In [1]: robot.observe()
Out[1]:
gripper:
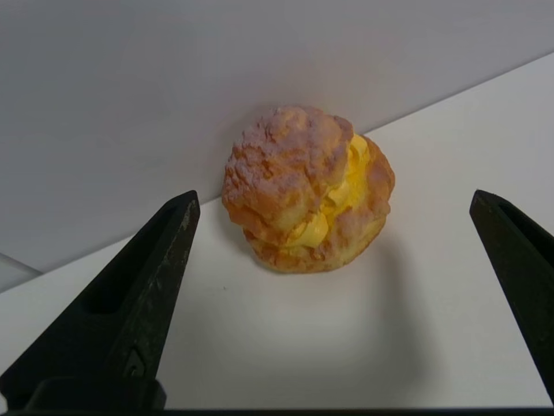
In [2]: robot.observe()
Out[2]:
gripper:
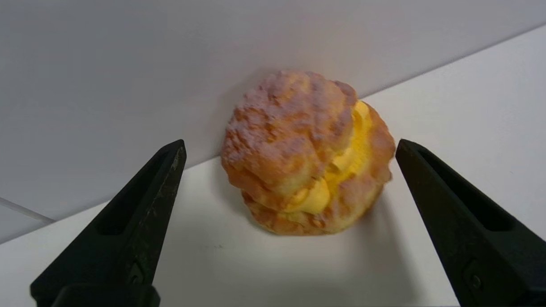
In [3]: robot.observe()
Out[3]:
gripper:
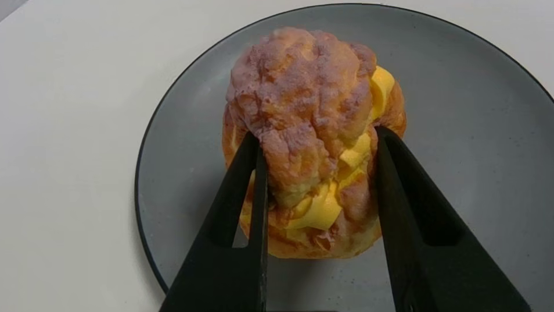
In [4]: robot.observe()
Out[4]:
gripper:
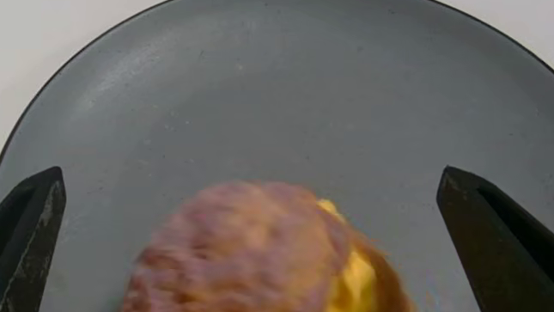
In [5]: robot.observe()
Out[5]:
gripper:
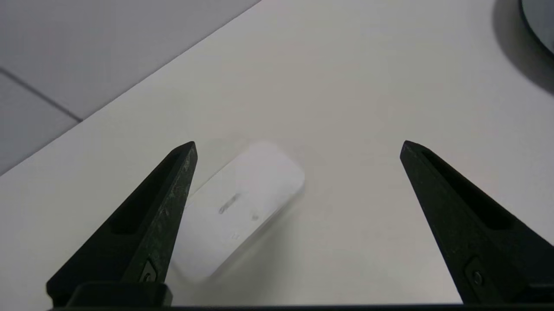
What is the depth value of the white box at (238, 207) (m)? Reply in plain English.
Looks like 0.237 metres.
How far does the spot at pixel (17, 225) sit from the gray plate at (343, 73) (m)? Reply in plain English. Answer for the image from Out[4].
My estimate is 0.182 metres.
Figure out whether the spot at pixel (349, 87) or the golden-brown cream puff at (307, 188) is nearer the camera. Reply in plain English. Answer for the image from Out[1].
The nearer one is the golden-brown cream puff at (307, 188).
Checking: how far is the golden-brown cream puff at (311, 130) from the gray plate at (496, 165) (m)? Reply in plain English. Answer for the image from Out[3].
The distance is about 0.141 metres.
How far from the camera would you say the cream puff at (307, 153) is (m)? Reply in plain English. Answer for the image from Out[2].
The cream puff at (307, 153) sits about 0.110 metres away.
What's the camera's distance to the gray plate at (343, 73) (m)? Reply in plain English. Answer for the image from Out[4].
I'd say 0.253 metres.
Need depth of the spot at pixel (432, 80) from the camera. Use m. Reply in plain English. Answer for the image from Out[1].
Close to 0.205 metres.
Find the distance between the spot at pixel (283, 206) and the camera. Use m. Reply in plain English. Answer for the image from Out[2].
0.120 metres, roughly.
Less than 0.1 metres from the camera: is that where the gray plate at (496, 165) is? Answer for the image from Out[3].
no
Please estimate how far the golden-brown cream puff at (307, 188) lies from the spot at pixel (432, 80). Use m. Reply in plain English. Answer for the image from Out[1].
My estimate is 0.116 metres.
